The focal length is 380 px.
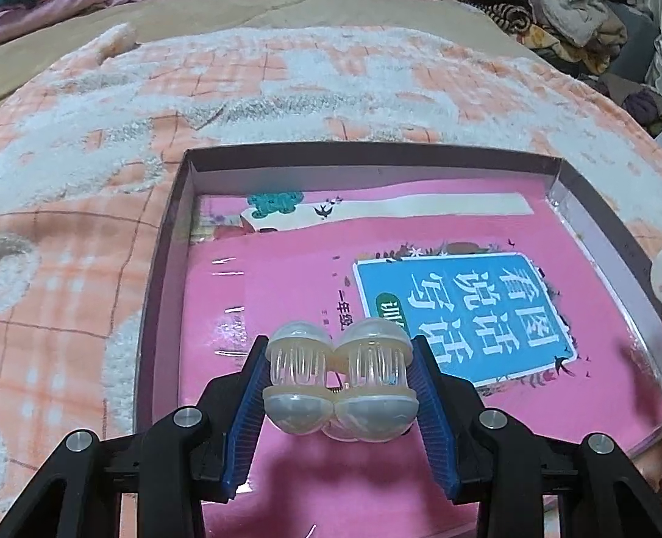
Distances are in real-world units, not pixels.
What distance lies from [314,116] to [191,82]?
0.166 m

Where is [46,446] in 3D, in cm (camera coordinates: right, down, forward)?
(-13.6, 8.6, 12.5)

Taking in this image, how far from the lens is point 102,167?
0.834 ft

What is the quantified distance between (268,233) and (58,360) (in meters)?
0.145

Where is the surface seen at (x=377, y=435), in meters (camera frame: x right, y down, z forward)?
(0.013, 0.046, 0.096)

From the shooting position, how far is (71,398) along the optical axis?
0.145m

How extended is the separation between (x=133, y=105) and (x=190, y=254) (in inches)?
9.43

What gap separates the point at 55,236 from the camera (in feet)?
0.646

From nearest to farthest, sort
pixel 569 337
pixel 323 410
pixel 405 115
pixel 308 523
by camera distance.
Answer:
pixel 323 410
pixel 308 523
pixel 569 337
pixel 405 115

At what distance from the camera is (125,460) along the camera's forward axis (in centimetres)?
6.5

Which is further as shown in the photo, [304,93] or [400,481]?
[304,93]

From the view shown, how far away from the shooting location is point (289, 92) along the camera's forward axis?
0.364 meters

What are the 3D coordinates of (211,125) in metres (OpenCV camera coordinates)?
(-0.108, -0.129, 0.309)

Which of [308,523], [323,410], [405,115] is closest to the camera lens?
[323,410]

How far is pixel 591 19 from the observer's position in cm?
104.2

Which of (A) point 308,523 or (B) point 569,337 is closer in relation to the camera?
(A) point 308,523

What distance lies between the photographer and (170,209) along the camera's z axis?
18.4 centimetres

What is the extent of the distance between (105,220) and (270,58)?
34.8cm

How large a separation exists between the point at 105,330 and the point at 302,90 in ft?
1.029

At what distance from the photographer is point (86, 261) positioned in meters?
0.195

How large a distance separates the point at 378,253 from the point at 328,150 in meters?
0.078

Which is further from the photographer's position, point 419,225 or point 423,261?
point 419,225

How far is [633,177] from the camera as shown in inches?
13.88
